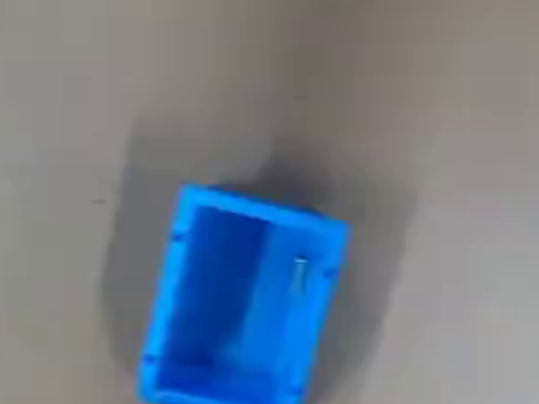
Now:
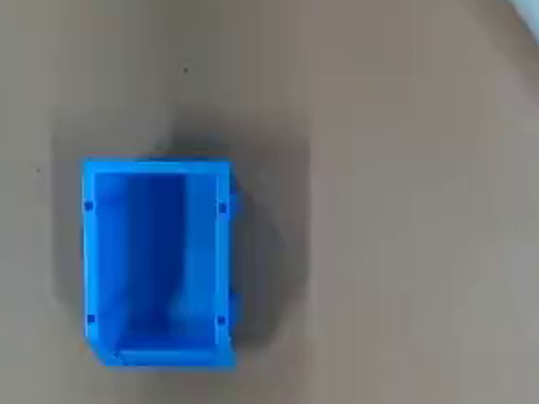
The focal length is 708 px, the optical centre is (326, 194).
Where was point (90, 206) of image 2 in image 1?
[179, 238]
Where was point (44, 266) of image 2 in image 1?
[89, 273]
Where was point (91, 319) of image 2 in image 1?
[149, 359]
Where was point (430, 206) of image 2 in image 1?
[522, 303]
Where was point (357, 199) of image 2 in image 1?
[450, 278]
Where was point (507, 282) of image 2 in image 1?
out of view
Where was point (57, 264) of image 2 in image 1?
[104, 274]
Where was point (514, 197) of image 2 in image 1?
out of view
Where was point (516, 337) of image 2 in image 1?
out of view
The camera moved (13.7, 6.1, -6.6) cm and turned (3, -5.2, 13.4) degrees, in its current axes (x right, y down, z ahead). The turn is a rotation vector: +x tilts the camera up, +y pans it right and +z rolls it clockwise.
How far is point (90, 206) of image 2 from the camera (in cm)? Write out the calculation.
Match in image 1: (179, 238)
Lens distortion: small
Corrected for the turn = (179, 238) rotated by (-3, 5.2, -13.4) degrees = (262, 299)
Disparity in x = 262 - 90 = 172 px
Pixels from centre = 262 - 326 = -64 px
Depth = (focal length * move right - pixels from centre * move ahead) / disparity = (708 * 13.7 - (-64) * (-6.6)) / 172 = (9699.6 - 422.4) / 172 = 9277.2 / 172 = 53.9 cm
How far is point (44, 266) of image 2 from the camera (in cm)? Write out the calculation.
Match in image 1: (89, 273)
Lens distortion: small
Corrected for the turn = (89, 273) rotated by (-3, 5.2, -13.4) degrees = (185, 353)
Disparity in x = 185 - 44 = 141 px
Pixels from centre = 185 - 326 = -141 px
Depth = (focal length * move right - pixels from centre * move ahead) / disparity = (708 * 13.7 - (-141) * (-6.6)) / 141 = (9699.6 - 930.6) / 141 = 8769 / 141 = 62.2 cm
